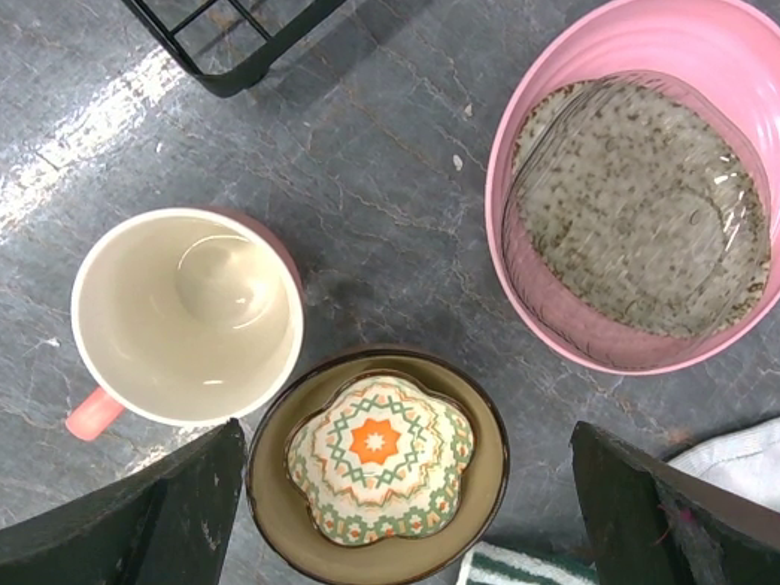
**Question:** In which direction and by how much should the end effector translate sideways to align with the mug at (187, 306)? Tell me briefly.
**Answer:** Best guess: 4.6 inches to the left.

**Question:** In which direction and by how much should the end effector translate sideways to align with the pink dish at (713, 42)? Tell me briefly.
**Answer:** Best guess: 6.3 inches to the right.

**Question:** How much approach distance remains between the fingertips and the mug at (187, 306)? Tell me briefly.
**Answer:** Around 5.4 inches forward.

**Question:** Along the approach vector, what's the offset from the TCP to the pink dish at (713, 42)? Tell me briefly.
**Answer:** 9.5 inches ahead.

